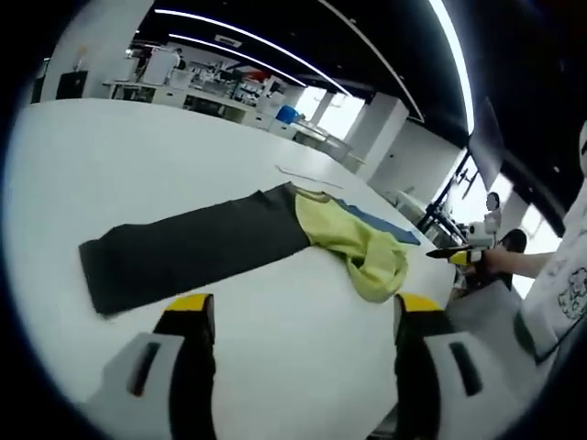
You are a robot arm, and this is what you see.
- Please determine how far apart the garment near (x=276, y=241) and the surface at (x=407, y=117) are. Answer in inches.
= 238.6
- Please determine how far apart the surface at (x=285, y=308) and the surface at (x=203, y=270) are. Answer in inches.
= 3.9
- Please determine how far apart the surface at (x=260, y=51) and the surface at (x=291, y=173) are. Answer in inches.
= 259.5
- Please determine how far apart the surface at (x=176, y=198) and the surface at (x=367, y=101) are. Answer in inches.
= 247.2
- What depth would a depth sensor at the camera report for the garment near (x=276, y=241), in inches?
= 11.1
